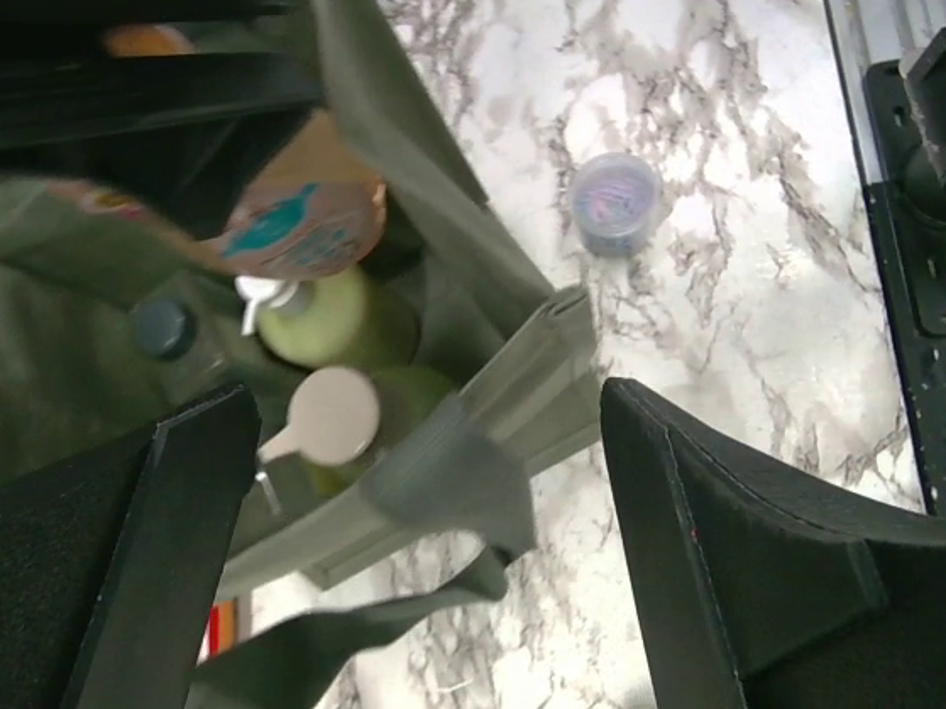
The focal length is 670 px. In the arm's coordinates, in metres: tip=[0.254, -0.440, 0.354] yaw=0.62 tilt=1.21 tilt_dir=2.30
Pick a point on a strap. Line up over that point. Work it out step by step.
Strap: at (447, 479)
Where the gripper would land: (476, 422)
Offset right in the image ≈ -0.012 m
Offset up in the image ≈ -0.015 m
Image right, in the arm's axes = (cos(yaw), sin(yaw)) = (cos(0.62), sin(0.62)) = (0.814, 0.581)
Image up, in the arm's axes = (-sin(yaw), cos(yaw)) = (-0.581, 0.814)
Move = offset right × image right + offset up × image up = -0.012 × (0.814, 0.581) + (-0.015) × (-0.581, 0.814) = (-0.001, -0.019) m
Goal = tip + move = (0.254, -0.440) + (-0.001, -0.019) = (0.253, -0.459) m
Distance to move = √((-0.001)² + (-0.019)²) = 0.019 m
Lined up before the move (within 0.02 m)? 0.019 < 0.02, so yes
